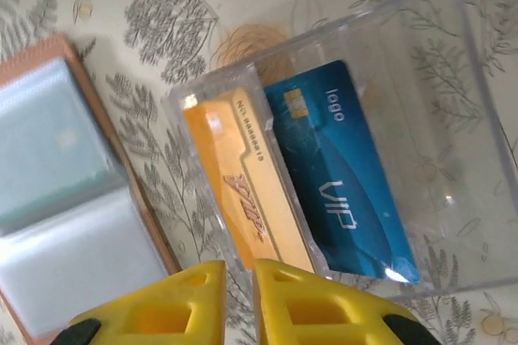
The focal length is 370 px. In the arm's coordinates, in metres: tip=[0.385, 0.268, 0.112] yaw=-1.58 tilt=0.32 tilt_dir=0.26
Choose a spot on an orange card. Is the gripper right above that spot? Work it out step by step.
Orange card: at (247, 185)
Where the gripper would land: (251, 201)
Error right in the image ≈ -0.002 m
Error up in the image ≈ 0.007 m
Image right, in the arm's axes = (cos(yaw), sin(yaw)) = (cos(-1.58), sin(-1.58)) = (-0.009, -1.000)
Image up, in the arm's axes = (-sin(yaw), cos(yaw)) = (1.000, -0.009)
Move = error right * image right + error up * image up = -0.002 * (-0.009, -1.000) + 0.007 * (1.000, -0.009) = (0.007, 0.002) m
New position = tip + move = (0.385, 0.268) + (0.007, 0.002) = (0.392, 0.270) m
Distance to move = sqrt(0.007^2 + 0.002^2) = 0.007 m
Lined up (within 0.02 m)? 0.007 < 0.02, so yes
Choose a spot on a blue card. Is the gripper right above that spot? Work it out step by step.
Blue card: at (345, 185)
Where the gripper would land: (251, 201)
Error right in the image ≈ 0.037 m
Error up in the image ≈ 0.011 m
Image right, in the arm's axes = (cos(yaw), sin(yaw)) = (cos(-1.58), sin(-1.58)) = (-0.009, -1.000)
Image up, in the arm's axes = (-sin(yaw), cos(yaw)) = (1.000, -0.009)
Move = error right * image right + error up * image up = 0.037 * (-0.009, -1.000) + 0.011 * (1.000, -0.009) = (0.011, -0.037) m
New position = tip + move = (0.385, 0.268) + (0.011, -0.037) = (0.396, 0.231) m
Distance to move = sqrt(0.011^2 + (-0.037)^2) = 0.039 m
Lined up (within 0.02 m)? 0.039 >= 0.02, so no
